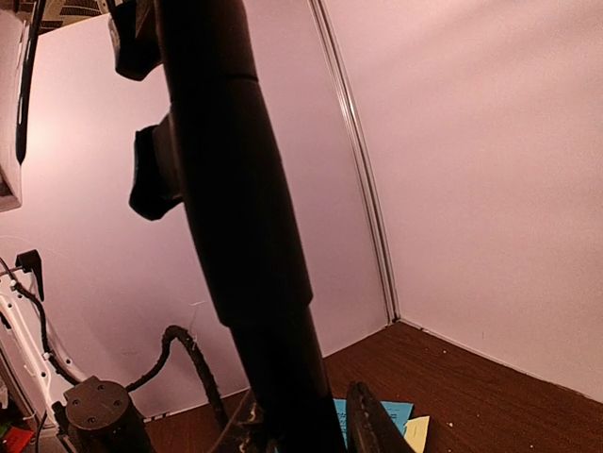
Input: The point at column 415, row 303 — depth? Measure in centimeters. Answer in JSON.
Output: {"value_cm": 75.0}
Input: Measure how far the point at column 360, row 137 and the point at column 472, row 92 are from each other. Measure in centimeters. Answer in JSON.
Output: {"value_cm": 35.9}
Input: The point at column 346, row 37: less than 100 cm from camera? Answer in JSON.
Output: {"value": true}
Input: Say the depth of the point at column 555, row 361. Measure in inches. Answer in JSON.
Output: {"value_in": 15.2}
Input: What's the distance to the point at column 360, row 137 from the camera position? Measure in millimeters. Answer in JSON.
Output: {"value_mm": 788}
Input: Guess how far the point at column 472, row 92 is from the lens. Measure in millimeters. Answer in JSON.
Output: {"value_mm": 458}
